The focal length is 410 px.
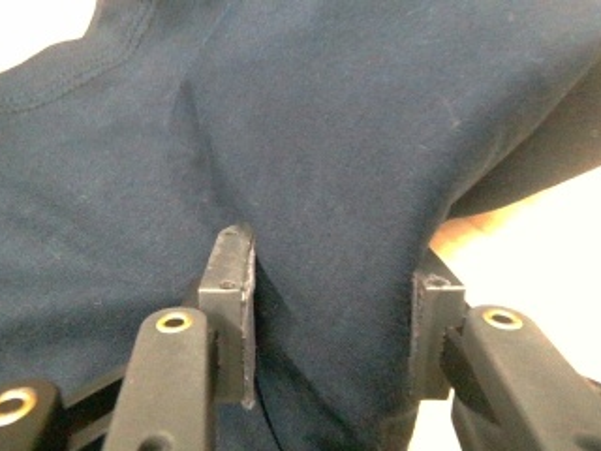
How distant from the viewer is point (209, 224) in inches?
5.01

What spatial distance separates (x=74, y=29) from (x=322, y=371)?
19.8 cm

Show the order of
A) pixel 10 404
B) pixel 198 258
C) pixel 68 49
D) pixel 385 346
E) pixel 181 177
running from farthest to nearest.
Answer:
pixel 68 49 → pixel 181 177 → pixel 198 258 → pixel 385 346 → pixel 10 404

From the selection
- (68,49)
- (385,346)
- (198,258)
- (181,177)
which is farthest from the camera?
(68,49)

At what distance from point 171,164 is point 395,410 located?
0.110 metres

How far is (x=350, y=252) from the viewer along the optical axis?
82 millimetres

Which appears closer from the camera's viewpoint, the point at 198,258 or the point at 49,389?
the point at 49,389

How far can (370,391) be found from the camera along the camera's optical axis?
82mm

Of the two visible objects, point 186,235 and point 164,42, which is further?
point 164,42

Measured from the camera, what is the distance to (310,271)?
0.086 metres

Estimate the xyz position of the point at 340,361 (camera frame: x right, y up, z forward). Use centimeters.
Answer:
(0.8, -2.7, 8.3)

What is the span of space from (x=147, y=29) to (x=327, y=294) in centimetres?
16.4

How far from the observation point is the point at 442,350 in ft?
0.243

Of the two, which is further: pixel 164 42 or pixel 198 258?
pixel 164 42

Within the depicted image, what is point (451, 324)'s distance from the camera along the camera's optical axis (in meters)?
0.073

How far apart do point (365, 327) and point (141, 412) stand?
0.045 m

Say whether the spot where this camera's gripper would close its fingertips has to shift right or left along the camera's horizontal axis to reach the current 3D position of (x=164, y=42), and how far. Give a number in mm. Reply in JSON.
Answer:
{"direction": "left", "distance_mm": 65}

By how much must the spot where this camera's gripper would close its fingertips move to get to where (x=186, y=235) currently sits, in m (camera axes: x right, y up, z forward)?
(-0.037, 0.003, 0.011)

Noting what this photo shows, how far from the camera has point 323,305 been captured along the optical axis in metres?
0.083

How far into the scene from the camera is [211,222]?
12.8 cm

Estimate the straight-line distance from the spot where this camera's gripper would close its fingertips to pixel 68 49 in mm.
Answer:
152

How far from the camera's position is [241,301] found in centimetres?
7.2

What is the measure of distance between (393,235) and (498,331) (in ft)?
0.078

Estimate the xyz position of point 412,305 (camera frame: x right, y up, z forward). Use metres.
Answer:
(0.021, -0.015, 0.078)

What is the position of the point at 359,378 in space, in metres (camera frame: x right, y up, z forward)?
(0.012, -0.031, 0.082)

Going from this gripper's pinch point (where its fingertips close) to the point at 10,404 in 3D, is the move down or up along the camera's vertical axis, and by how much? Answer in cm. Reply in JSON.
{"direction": "down", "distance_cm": 1.7}

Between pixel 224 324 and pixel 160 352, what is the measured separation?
1.5cm
